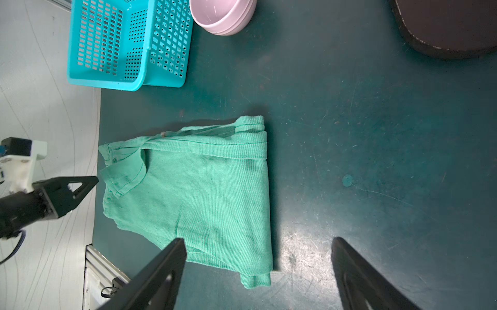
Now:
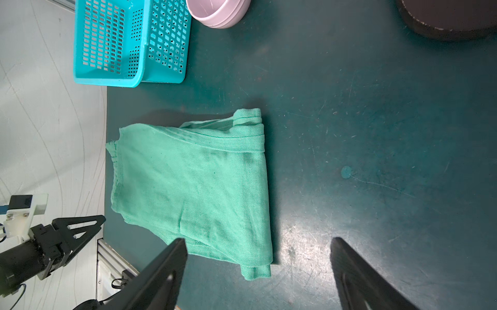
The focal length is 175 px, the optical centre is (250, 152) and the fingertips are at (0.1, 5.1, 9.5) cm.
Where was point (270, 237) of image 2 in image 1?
[270, 245]
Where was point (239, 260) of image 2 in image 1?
[239, 268]
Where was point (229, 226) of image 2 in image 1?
[228, 233]
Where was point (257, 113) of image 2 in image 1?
[260, 121]
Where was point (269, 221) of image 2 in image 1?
[270, 228]
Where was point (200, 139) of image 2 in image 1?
[200, 145]
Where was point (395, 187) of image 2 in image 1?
[395, 196]
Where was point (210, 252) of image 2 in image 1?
[209, 259]
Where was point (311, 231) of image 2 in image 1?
[312, 238]
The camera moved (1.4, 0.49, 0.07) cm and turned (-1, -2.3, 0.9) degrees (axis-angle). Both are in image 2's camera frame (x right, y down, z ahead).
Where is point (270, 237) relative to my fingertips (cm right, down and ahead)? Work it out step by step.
In image 1: (270, 245)
Lens distortion: small
Without the rotation = (270, 245) rotated by (1, 2.3, -0.9) degrees = (278, 241)
Parallax in x = 278 - 270 = 8 px, too small to triangulate
Depth ~ 26.3 cm
Right of the camera ~ 3.0 cm
Down from the camera ~ 12.0 cm
Offset = (right, down, depth) - fingertips = (3.0, 12.0, 26.3) - (0.1, 5.1, 9.5) = (2.9, 6.9, 16.8) cm
Would closing now pinch that exact spot? no
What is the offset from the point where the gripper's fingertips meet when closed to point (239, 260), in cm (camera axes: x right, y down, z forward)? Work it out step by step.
In image 1: (239, 268)
Lens distortion: small, but non-square pixels can throw off triangulation
Depth ~ 26.7 cm
Right of the camera ~ -1.6 cm
Down from the camera ~ 15.5 cm
Offset = (right, down, depth) - fingertips = (-1.6, 15.5, 26.7) - (0.1, 5.1, 9.5) = (-1.7, 10.4, 17.2) cm
Would closing now pinch that exact spot? no
